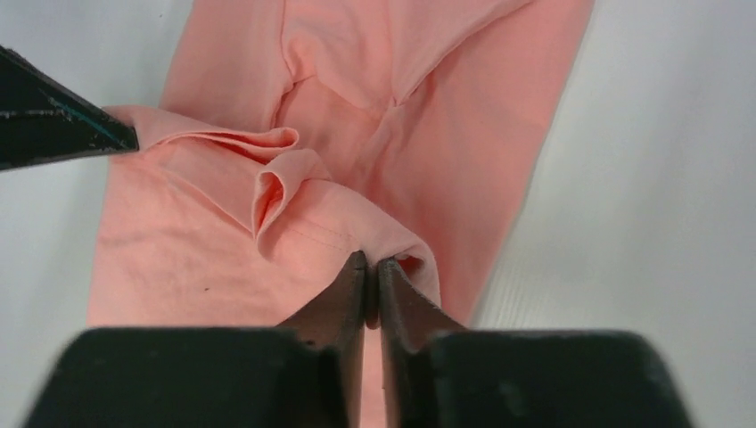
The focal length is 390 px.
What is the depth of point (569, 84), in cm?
21.8
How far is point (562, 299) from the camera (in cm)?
21.5
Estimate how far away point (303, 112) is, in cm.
23.9
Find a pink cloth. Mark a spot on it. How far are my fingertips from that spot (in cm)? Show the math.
Where the fingertips would meet: pixel (373, 260), depth ~ 14.9 cm
Pink cloth: pixel (368, 107), depth ~ 22.4 cm
Ahead = object depth - fingertip depth = 22.4 - 14.9 = 7.5 cm
Right of the fingertips ~ -0.3 cm
Down from the fingertips ~ -8.0 cm
Straight-line distance = sqrt(ahead**2 + right**2 + down**2) = sqrt(7.5**2 + (-0.3)**2 + (-8.0)**2) = 11.0 cm
